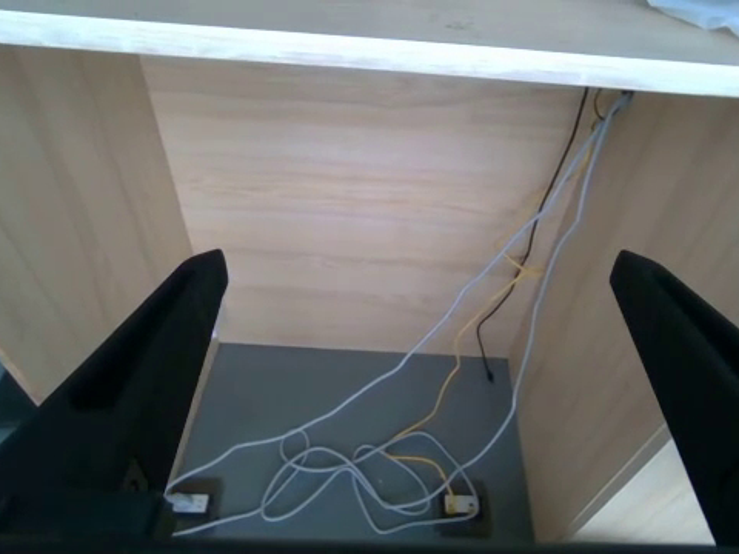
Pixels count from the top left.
1. the depth at the spot at <430, 83> (centimetres)?
81.2
2. the depth at the spot at <370, 231> (centimetres)?
101.5
3. the depth at the spot at <156, 163> (centimetres)?
88.1
4. the depth at the spot at <705, 60> (centimetres)?
27.3
5. the depth at the spot at <510, 490> (centimetres)?
106.4
6. the depth at the spot at <302, 53> (centimetres)?
28.5
7. The spot at <708, 459> — depth (centimetres)?
9.3
